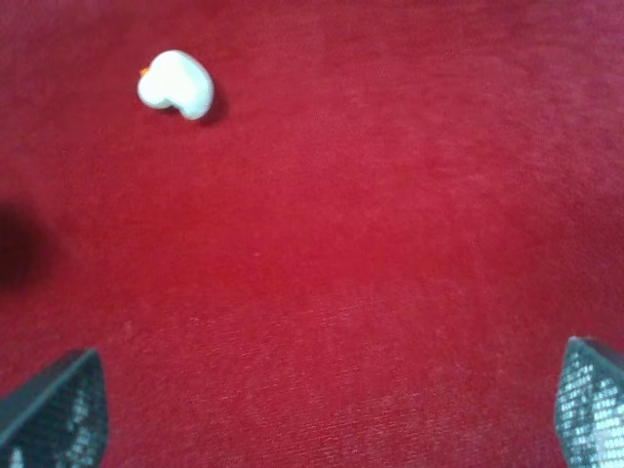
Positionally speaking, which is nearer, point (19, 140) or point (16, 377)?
point (16, 377)

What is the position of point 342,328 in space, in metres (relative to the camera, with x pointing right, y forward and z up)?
(0.020, 0.414, -0.065)

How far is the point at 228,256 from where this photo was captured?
0.431m

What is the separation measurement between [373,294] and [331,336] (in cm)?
4.2

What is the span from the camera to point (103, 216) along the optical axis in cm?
44.1

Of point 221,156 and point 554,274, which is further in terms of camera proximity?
point 221,156

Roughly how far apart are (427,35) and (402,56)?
0.028 metres

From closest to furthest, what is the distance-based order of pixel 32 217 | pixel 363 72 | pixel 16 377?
pixel 16 377 < pixel 32 217 < pixel 363 72

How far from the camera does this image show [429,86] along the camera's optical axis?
47.0 centimetres

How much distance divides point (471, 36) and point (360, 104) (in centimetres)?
10.9

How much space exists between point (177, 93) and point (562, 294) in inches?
12.20

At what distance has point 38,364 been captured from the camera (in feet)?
1.344

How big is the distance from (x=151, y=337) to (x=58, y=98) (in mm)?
208

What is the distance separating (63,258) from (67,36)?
189 mm

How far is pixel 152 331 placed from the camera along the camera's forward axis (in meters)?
0.415

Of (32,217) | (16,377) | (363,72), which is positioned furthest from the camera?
(363,72)

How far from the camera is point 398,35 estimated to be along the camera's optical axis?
48.4 cm

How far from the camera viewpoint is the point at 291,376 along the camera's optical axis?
404mm

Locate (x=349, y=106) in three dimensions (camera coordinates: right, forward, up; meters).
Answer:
(0.028, 0.466, 0.100)

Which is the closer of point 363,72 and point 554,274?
point 554,274

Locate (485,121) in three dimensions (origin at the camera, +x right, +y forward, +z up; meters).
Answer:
(0.132, 0.460, 0.087)

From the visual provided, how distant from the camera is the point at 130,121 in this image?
18.31 inches

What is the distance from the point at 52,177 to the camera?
45.2cm
